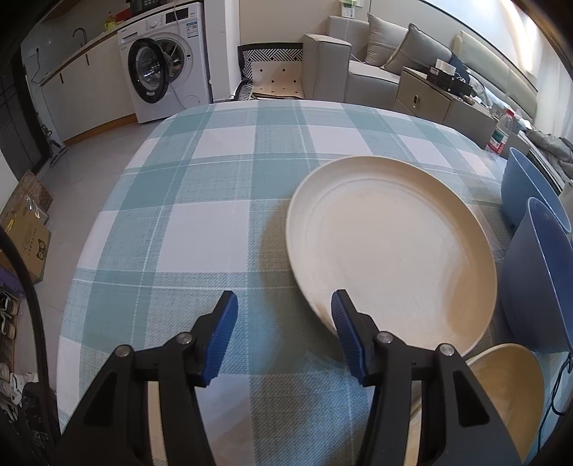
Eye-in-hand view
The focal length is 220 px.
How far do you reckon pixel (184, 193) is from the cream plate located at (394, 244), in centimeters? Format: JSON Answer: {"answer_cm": 20.4}
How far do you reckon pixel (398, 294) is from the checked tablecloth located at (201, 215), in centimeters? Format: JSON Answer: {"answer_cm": 17.8}
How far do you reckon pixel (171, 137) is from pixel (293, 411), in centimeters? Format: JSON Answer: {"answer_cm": 35.4}
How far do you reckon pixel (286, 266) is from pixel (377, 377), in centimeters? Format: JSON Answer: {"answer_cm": 10.9}
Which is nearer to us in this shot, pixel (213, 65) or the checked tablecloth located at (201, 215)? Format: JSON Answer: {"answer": "checked tablecloth located at (201, 215)"}
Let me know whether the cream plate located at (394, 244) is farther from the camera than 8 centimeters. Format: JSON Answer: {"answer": true}
